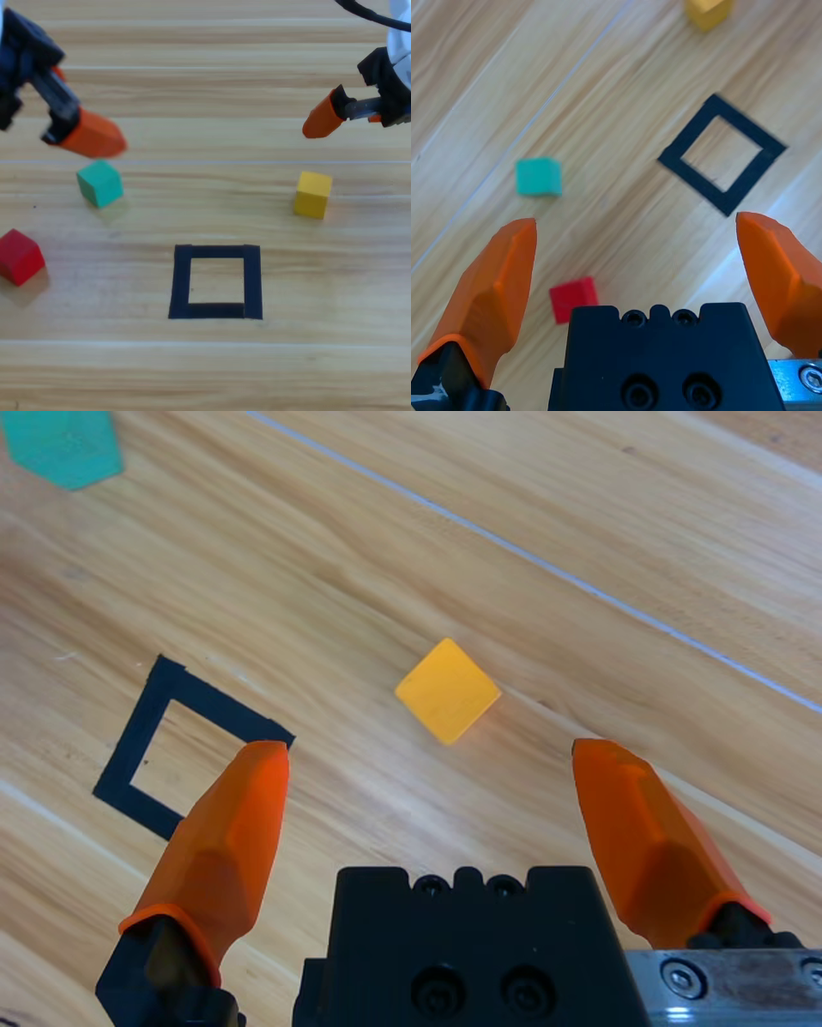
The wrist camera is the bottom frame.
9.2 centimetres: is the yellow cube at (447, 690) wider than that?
Nope
